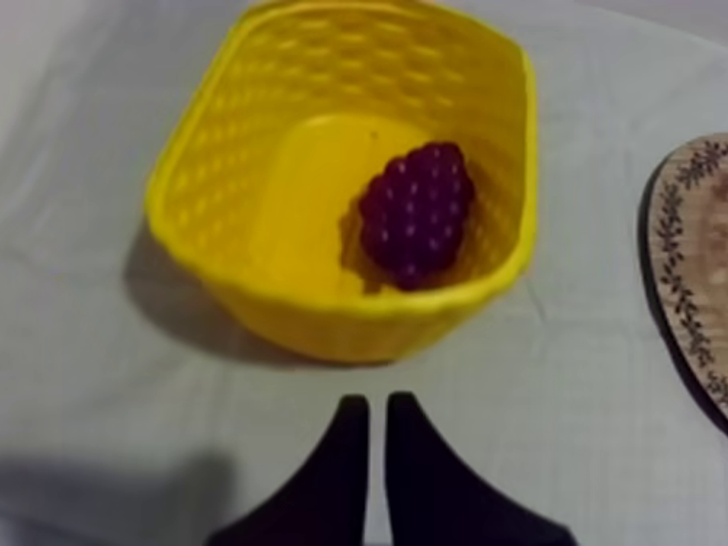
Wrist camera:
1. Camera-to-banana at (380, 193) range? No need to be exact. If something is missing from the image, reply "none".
none
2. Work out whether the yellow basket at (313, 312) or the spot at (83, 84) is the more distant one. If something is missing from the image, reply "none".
the spot at (83, 84)
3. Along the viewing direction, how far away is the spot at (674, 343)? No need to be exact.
~14 inches
